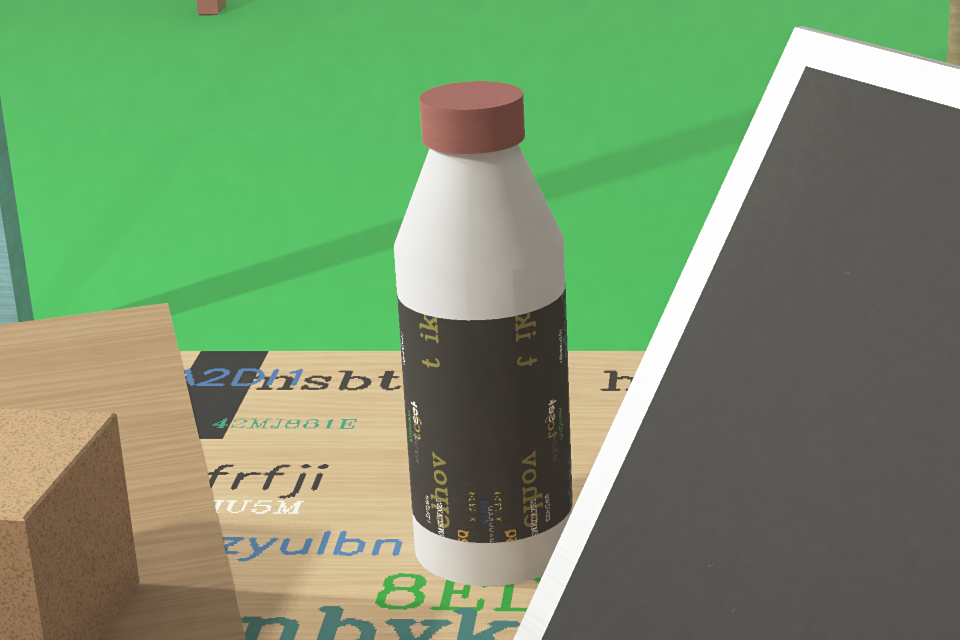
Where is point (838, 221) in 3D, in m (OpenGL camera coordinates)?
(0.078, 0.021, -0.406)

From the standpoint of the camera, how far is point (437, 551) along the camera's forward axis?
57.6 centimetres

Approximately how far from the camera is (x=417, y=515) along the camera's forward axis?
581mm

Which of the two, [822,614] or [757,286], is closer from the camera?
[822,614]

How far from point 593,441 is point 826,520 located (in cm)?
27.9

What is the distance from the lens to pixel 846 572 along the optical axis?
1.237 feet

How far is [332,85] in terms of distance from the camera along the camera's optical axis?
3.425m

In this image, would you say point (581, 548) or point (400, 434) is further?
point (400, 434)

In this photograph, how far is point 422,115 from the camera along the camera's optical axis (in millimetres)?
537

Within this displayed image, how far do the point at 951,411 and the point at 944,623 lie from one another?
0.042 metres

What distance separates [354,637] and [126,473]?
142 mm

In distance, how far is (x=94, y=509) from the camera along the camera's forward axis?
1.795 ft

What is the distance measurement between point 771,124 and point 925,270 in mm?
63

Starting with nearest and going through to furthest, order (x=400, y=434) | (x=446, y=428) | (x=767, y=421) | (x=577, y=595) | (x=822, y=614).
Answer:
1. (x=822, y=614)
2. (x=767, y=421)
3. (x=577, y=595)
4. (x=446, y=428)
5. (x=400, y=434)

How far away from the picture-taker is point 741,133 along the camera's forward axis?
3034 millimetres

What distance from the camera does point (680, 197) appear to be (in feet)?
9.045

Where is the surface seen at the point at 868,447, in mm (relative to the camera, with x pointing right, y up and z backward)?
(79, -26, -382)

